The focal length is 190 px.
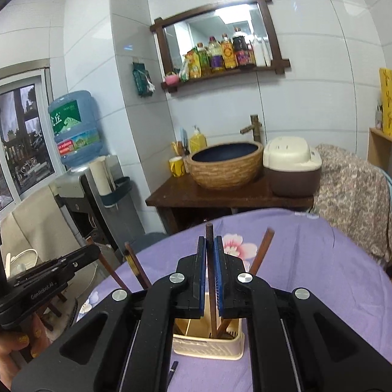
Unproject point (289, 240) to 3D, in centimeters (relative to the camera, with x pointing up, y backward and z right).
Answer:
(-12.2, -45.0, 25.3)

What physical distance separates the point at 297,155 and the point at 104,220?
0.923 m

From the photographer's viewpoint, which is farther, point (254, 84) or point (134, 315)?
point (254, 84)

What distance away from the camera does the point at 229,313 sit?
6.5 centimetres

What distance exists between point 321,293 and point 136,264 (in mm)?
368

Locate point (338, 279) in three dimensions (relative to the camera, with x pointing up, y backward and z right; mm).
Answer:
(-190, -294, 315)

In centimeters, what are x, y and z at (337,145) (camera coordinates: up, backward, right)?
(30.4, -83.8, 83.4)

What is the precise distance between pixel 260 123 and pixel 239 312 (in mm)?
1021

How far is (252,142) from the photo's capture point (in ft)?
3.038

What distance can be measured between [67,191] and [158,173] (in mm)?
539

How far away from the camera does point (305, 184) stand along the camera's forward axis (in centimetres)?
58.7

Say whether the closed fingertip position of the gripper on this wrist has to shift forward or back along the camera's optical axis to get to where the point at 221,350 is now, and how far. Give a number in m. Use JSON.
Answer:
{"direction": "forward", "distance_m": 0.072}

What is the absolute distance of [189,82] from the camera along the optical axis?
0.936 m

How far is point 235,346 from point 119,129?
3.222ft

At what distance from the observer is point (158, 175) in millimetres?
1062

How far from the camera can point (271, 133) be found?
3.213ft

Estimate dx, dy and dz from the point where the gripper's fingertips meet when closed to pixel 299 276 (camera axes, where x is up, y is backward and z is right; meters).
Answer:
(-0.149, -0.219, 0.225)

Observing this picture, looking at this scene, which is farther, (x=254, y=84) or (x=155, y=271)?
(x=254, y=84)

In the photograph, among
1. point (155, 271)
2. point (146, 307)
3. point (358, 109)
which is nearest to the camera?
point (146, 307)

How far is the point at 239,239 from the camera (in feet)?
1.706

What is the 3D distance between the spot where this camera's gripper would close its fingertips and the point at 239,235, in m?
0.426

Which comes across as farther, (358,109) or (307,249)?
(358,109)

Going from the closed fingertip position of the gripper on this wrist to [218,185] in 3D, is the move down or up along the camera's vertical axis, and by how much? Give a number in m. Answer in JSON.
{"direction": "up", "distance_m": 0.081}

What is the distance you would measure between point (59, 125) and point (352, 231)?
1.433 meters

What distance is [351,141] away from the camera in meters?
0.782

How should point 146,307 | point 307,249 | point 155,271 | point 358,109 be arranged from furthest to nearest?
point 358,109 > point 155,271 > point 307,249 > point 146,307

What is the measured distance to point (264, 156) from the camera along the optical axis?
650mm
